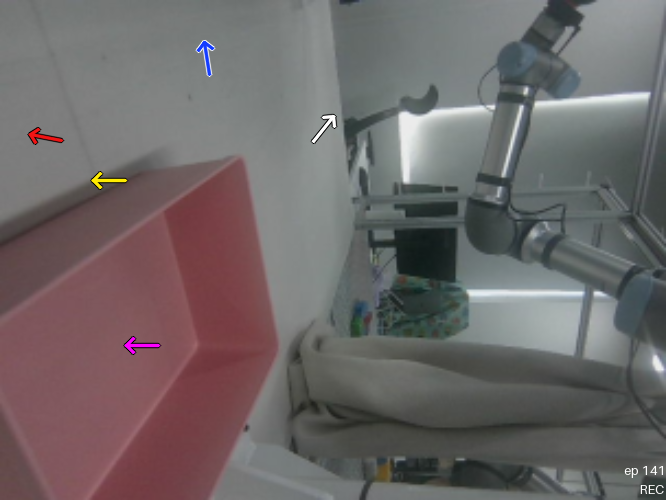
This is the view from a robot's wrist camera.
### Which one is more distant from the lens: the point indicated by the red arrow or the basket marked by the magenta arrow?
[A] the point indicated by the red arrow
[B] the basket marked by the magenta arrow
B

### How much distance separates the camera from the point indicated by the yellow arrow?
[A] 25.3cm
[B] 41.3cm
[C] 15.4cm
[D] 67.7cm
B

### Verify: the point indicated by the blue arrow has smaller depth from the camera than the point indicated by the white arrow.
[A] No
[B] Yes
B

